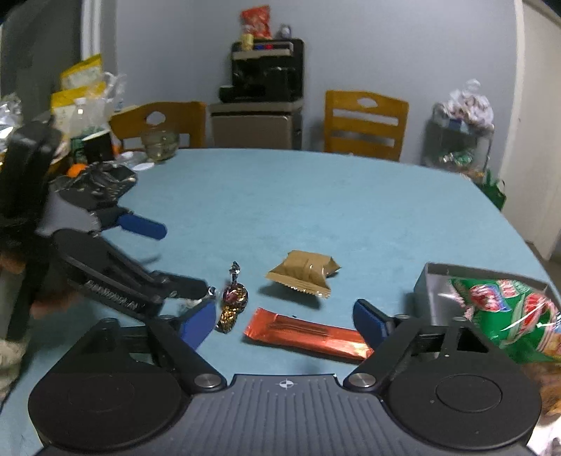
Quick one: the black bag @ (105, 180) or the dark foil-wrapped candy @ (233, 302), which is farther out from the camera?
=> black bag
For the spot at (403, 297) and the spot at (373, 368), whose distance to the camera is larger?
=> spot at (403, 297)
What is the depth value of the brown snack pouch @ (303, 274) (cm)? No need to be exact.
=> 25
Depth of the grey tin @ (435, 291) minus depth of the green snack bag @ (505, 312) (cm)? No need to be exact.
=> 6
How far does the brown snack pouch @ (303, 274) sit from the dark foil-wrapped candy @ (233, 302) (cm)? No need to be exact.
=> 7
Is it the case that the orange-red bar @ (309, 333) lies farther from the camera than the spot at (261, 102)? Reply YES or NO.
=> NO
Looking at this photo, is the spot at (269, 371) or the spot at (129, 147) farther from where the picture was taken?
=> spot at (129, 147)
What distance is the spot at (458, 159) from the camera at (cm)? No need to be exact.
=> 117
